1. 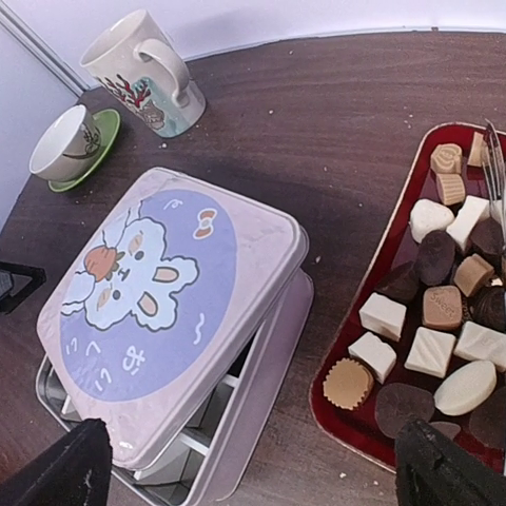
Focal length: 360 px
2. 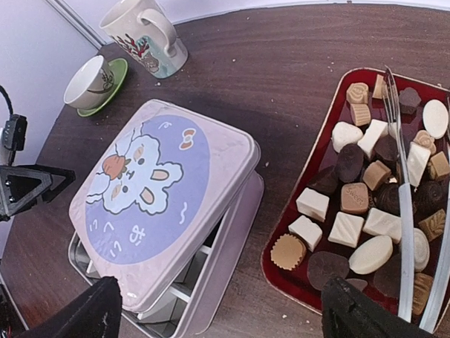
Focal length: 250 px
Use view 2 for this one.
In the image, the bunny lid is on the left.
